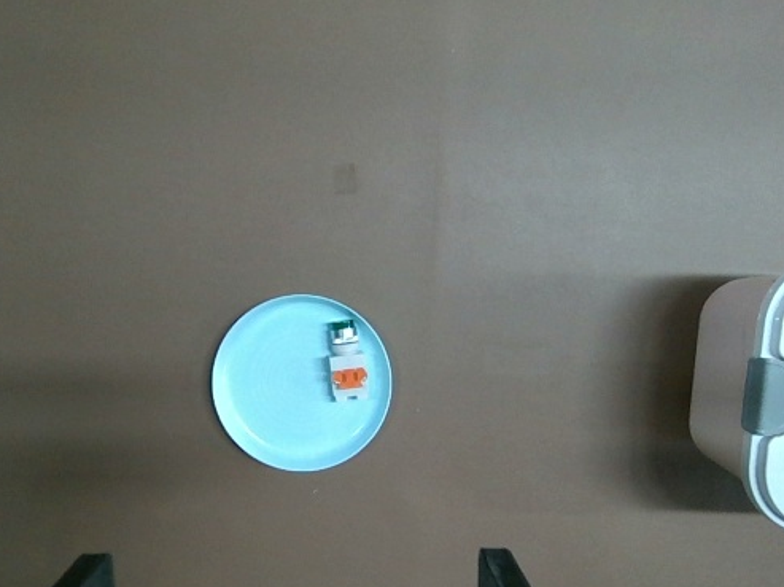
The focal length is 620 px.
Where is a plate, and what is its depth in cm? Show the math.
Location: (279, 404)
Opposite edges: (210, 383), (392, 383)
Size in pixels = 392 - 210 = 182 px
Actual size ~ 18.7 cm
Distance = focal length * actual size / size in pixels = 620 * 18.7 / 182 = 63.7 cm
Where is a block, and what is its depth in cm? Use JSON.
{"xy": [349, 374], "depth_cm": 61.9}
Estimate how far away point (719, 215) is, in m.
0.641
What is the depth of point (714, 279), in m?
0.647
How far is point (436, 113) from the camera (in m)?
0.625
